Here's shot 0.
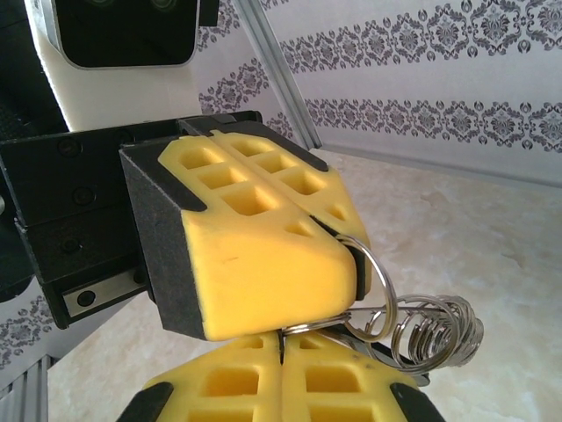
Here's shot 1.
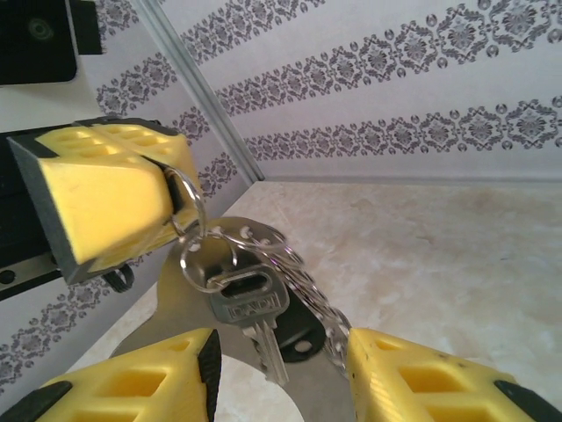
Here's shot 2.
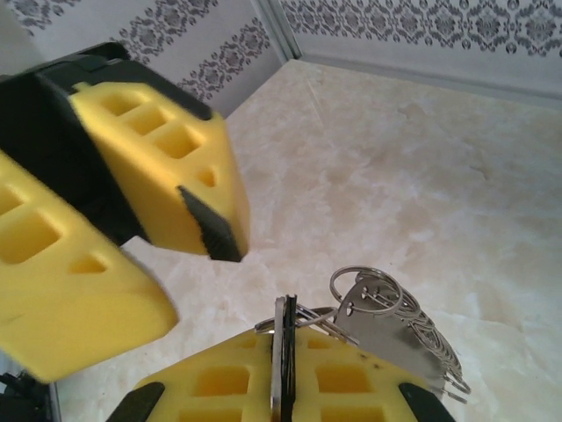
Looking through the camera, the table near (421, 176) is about 429mm away.
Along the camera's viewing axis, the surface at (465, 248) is 353mm out.
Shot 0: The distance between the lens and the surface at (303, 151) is 111mm.
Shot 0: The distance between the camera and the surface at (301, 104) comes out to 806mm.
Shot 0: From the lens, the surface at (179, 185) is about 82mm away.
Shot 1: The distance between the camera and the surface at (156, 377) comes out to 71mm.
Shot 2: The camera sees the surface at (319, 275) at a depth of 413mm.
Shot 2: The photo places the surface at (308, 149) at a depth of 556mm.
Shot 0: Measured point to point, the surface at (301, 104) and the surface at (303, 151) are 735mm apart.
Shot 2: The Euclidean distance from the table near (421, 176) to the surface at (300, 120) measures 260mm.
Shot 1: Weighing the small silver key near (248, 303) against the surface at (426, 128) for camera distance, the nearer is the small silver key near (248, 303).
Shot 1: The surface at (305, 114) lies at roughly 683mm from the camera.
